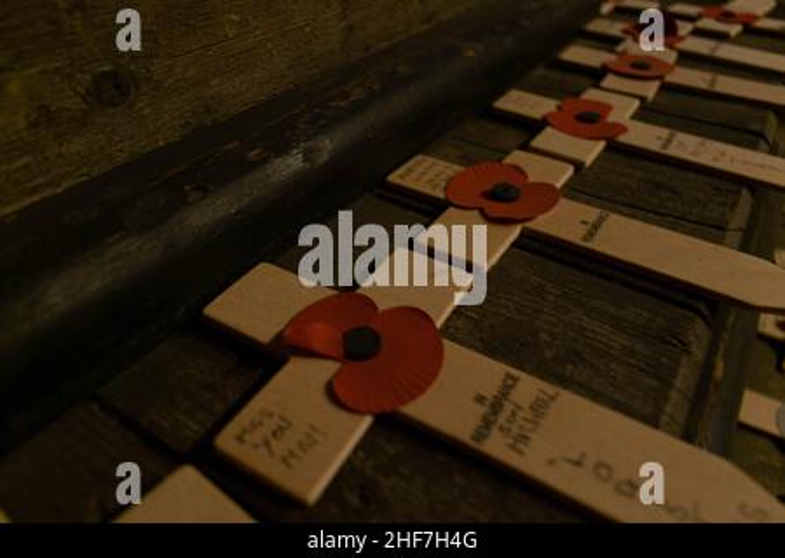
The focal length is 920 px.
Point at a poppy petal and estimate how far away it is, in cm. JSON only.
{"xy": [393, 365], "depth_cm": 20.1}
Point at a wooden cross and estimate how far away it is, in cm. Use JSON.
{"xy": [185, 503], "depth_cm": 17.8}
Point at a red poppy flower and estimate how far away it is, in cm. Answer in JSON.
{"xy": [370, 349], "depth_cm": 20.2}
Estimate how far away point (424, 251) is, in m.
0.237
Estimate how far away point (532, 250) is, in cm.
24.2
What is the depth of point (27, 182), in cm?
20.5
